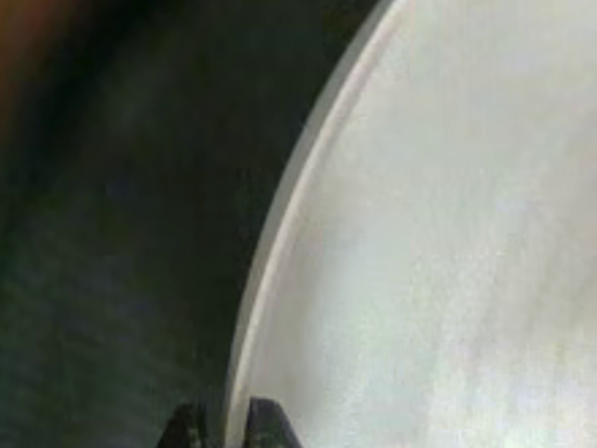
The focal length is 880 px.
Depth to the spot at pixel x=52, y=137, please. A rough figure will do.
about 7 inches

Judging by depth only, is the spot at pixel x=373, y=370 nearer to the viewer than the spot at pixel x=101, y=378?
yes

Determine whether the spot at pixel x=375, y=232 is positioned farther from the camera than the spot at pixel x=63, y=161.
no

